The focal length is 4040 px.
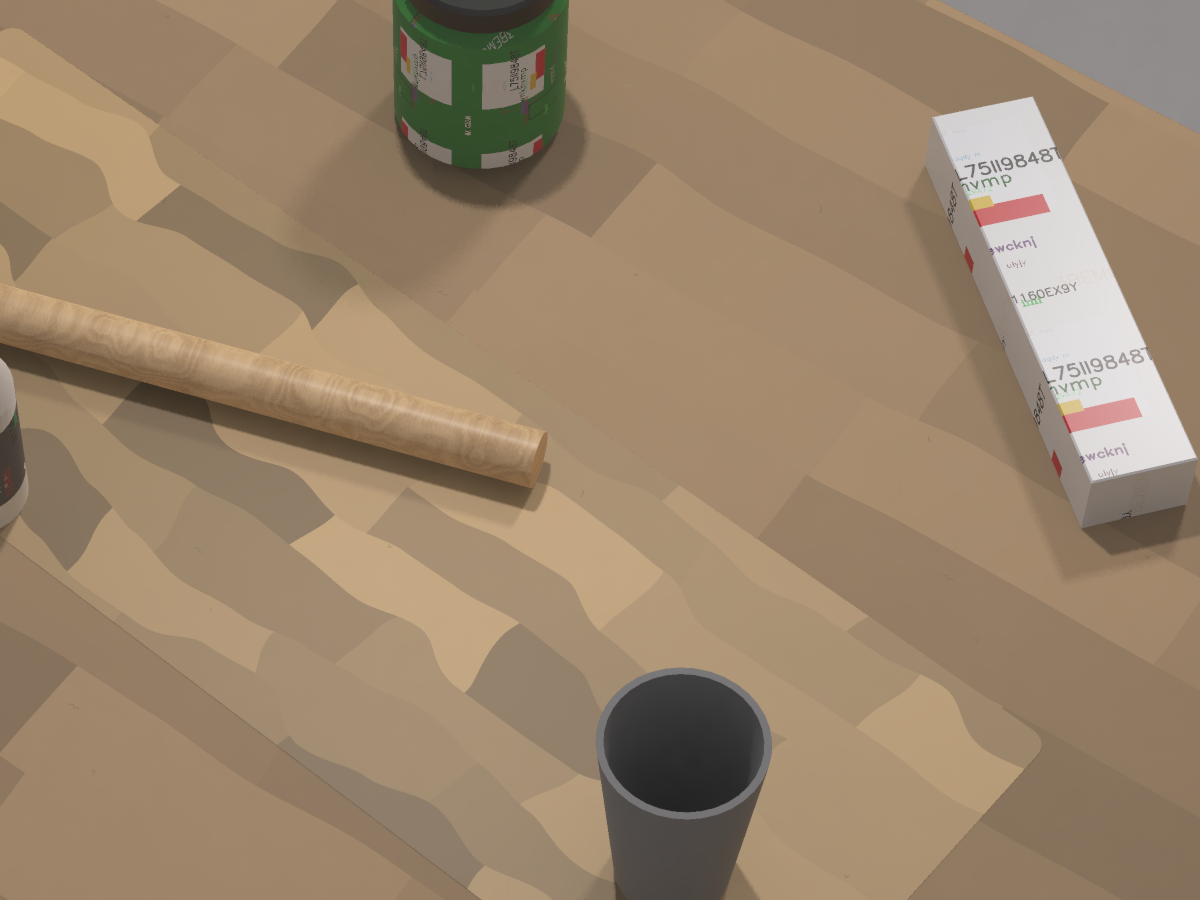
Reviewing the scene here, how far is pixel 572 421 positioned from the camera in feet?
5.705

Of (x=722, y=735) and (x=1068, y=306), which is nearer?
(x=722, y=735)

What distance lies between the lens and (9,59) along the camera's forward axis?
6.058 ft

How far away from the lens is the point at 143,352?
5.656 ft

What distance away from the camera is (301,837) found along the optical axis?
161.7 cm

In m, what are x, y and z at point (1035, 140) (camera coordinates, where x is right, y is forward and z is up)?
(0.193, 1.793, 0.137)

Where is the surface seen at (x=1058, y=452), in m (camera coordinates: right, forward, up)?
(0.195, 1.723, -0.001)

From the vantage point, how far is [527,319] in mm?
1770

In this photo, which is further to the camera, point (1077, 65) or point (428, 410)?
point (1077, 65)

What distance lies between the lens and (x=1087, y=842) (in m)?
1.627

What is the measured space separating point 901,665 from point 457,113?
12.65 inches

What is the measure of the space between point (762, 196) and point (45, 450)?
1.122ft

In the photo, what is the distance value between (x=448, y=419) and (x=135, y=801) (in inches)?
8.40

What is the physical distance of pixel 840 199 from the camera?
1815 millimetres

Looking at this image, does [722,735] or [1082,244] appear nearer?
[722,735]

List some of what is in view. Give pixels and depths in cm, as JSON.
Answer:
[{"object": "box", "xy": [1060, 313], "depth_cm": 173.8}]

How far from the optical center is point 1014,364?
175.8 centimetres

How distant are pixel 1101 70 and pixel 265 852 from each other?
58.02 inches
